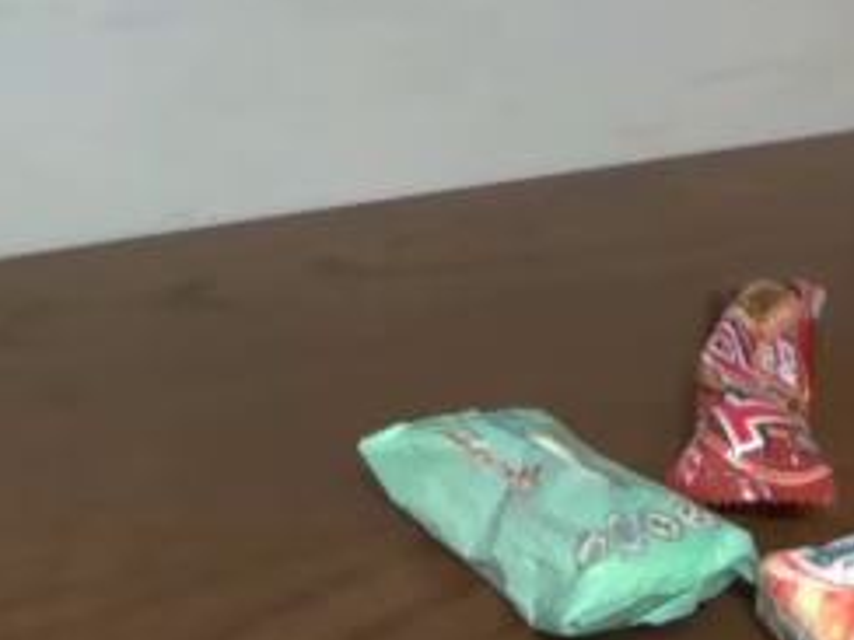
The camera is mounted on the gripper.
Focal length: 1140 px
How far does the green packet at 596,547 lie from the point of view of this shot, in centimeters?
Around 32.3 centimeters.
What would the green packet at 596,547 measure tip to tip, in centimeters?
Around 11.4 centimeters.
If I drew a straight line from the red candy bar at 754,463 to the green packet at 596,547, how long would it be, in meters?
Around 0.082 meters.
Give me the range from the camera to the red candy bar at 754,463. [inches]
Around 14.6 inches.
